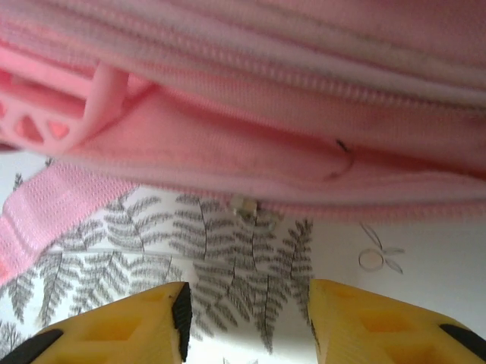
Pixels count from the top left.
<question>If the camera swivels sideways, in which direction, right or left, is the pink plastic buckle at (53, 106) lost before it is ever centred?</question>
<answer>right</answer>
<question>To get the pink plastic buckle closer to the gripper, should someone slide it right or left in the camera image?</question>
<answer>right</answer>
